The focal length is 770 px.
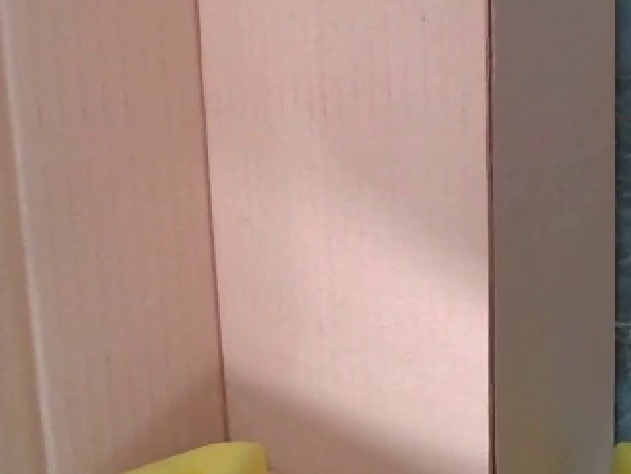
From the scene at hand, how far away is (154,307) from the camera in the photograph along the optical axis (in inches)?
6.75

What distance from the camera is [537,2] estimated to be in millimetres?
88

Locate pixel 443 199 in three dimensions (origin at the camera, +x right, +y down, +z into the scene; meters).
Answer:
(0.022, -0.006, 0.131)

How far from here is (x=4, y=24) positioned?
142mm

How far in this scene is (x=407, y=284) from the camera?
0.461ft

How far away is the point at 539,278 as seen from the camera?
9.3 centimetres

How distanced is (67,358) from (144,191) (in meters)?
0.04

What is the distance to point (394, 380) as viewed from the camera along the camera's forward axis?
147 millimetres

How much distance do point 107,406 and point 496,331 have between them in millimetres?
101

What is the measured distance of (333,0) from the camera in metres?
0.14

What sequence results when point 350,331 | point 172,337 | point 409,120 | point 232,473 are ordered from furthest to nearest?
point 172,337
point 350,331
point 409,120
point 232,473

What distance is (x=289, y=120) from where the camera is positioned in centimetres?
15.6

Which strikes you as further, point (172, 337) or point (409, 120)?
point (172, 337)

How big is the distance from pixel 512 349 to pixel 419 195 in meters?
0.05

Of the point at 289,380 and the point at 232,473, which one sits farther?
the point at 289,380

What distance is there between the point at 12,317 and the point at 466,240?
0.08 meters

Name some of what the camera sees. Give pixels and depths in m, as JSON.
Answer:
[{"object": "box wall", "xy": [553, 215], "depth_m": 0.094}]

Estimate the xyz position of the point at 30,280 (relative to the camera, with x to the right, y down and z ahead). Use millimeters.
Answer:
(-52, 8, 151)
